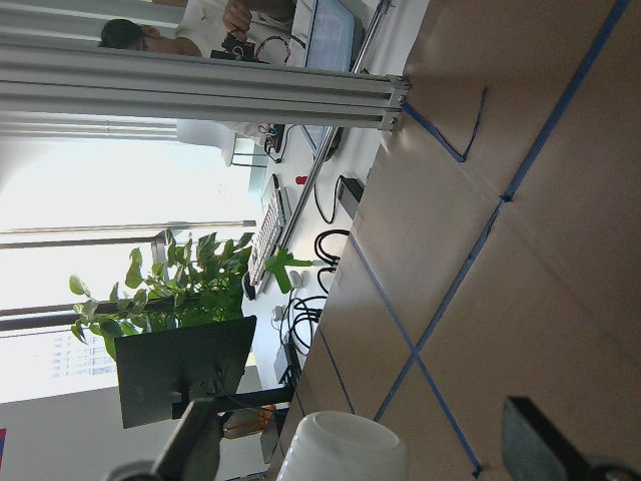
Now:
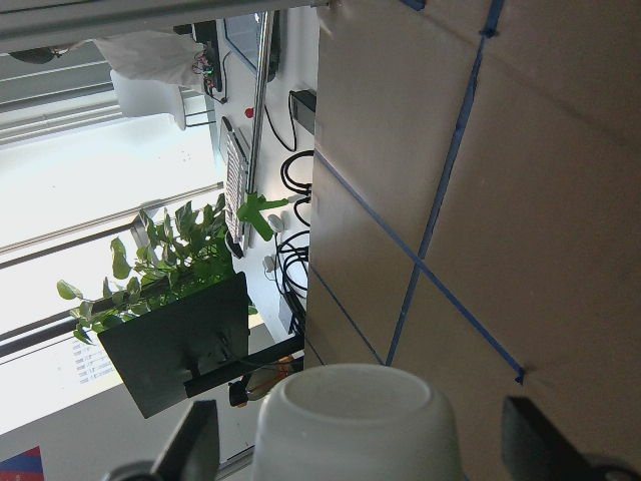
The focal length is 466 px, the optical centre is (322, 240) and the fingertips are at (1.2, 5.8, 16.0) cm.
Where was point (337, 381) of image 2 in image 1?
[345, 422]
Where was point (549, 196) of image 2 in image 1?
[526, 332]
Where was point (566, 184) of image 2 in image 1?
[540, 327]
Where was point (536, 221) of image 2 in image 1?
[513, 348]
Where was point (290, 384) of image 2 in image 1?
[318, 416]
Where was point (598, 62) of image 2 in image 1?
[578, 247]
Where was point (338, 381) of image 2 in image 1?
[345, 422]
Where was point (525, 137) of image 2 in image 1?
[517, 282]
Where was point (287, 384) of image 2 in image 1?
[316, 415]
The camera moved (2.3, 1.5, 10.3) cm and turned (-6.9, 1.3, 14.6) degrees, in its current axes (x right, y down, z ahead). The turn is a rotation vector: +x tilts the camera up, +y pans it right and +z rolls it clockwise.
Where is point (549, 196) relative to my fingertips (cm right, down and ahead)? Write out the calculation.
Match in image 1: (526, 332)
Lens distortion: small
With the camera's turn undone = (526, 332) rotated by (6.9, -1.3, -14.6) degrees = (521, 223)
Shift in x = 521 - 549 = -28 px
Pixels from centre = 521 - 322 = 199 px
Depth = (focal length * move right - pixels from centre * move ahead) / shift = (466 * 2.3 - 199 * 10.3) / (-28) = (1071.8 - 2049.7) / (-28) = -977.9 / (-28) = 34.9 cm
Right of the camera = (x - centre x) * depth / focal length = (549 - 322) * 34.9 / 466 = 17.0 cm
Down from the camera = (y - centre y) * depth / focal length = (196 - 240) * 34.9 / 466 = -3.3 cm
From the fingertips = (right, down, depth) - fingertips = (17.0, -3.3, 34.9) - (1.2, 5.8, 16.0) = (15.8, -9.1, 18.9) cm
Between the fingers? no
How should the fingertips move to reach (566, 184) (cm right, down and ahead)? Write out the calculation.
Match in image 1: (540, 327)
Lens distortion: small
With the camera's turn undone = (540, 327) rotated by (6.9, -1.3, -14.6) degrees = (533, 215)
Shift in x = 533 - 566 = -33 px
Pixels from centre = 533 - 322 = 211 px
Depth = (focal length * move right - pixels from centre * move ahead) / shift = (466 * 2.3 - 211 * 10.3) / (-33) = (1071.8 - 2173.3) / (-33) = -1101.5 / (-33) = 33.4 cm
Right of the camera = (x - centre x) * depth / focal length = (566 - 322) * 33.4 / 466 = 17.5 cm
Down from the camera = (y - centre y) * depth / focal length = (184 - 240) * 33.4 / 466 = -4.0 cm
From the fingertips = (right, down, depth) - fingertips = (17.5, -4.0, 33.4) - (1.2, 5.8, 16.0) = (16.3, -9.8, 17.4) cm
Between the fingers? no
